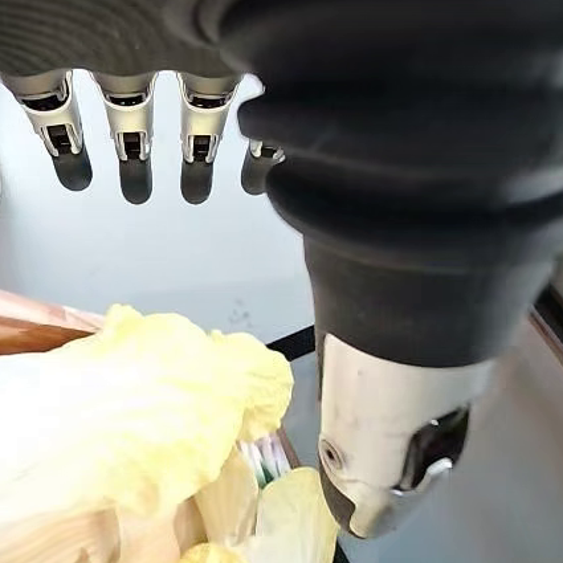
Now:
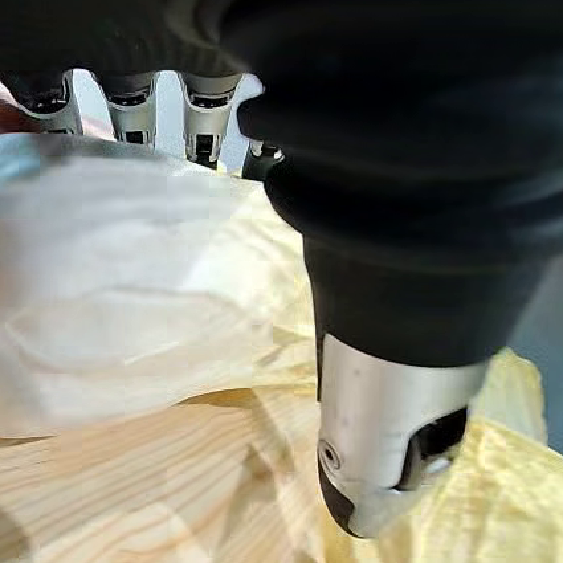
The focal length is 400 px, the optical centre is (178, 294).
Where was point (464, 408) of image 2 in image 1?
on the gripper
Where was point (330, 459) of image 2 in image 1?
on the gripper
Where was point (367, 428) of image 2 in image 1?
on the gripper
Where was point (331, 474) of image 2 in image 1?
on the gripper
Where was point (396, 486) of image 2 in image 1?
on the gripper
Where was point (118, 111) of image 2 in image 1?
on the gripper
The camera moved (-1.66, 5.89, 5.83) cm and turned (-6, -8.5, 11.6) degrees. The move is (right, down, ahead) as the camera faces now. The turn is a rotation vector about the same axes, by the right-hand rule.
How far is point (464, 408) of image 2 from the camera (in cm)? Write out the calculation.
Match in image 1: it moves with the camera, so can't triangulate
Depth ≈ 7.8 cm
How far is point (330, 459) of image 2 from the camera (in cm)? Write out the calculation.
Match in image 1: it moves with the camera, so can't triangulate
Depth ≈ 9.3 cm
